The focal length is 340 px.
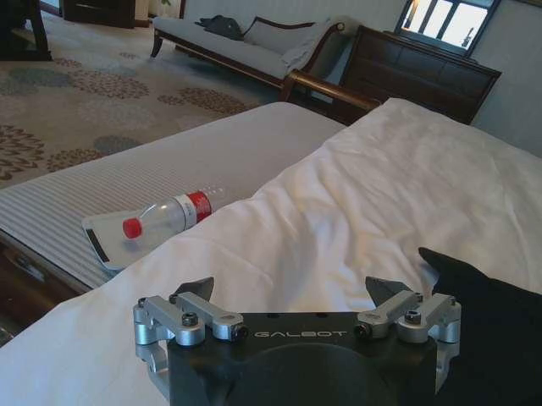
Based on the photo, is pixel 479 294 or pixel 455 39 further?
pixel 455 39

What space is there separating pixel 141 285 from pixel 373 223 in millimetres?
336

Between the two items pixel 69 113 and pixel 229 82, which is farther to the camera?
pixel 229 82

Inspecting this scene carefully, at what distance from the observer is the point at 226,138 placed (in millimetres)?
1032

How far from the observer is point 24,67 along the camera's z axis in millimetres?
2120

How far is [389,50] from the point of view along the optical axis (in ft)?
8.661

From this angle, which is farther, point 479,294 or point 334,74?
point 334,74

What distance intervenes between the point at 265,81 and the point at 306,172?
8.333ft

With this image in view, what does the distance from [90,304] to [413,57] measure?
9.622 feet

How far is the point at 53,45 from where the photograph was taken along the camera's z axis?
2656mm

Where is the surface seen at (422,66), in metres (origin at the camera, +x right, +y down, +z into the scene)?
(1.176, -1.097, 2.594)

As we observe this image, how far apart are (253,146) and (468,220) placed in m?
0.644

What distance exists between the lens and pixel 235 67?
2.952 metres

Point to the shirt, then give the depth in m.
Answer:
[500, 331], 0.317 m

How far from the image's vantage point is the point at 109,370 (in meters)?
0.209

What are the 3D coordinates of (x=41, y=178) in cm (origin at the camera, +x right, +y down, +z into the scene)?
(-43.7, -5.3, 63.3)

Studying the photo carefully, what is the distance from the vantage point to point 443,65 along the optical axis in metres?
2.540

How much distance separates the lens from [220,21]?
3282mm
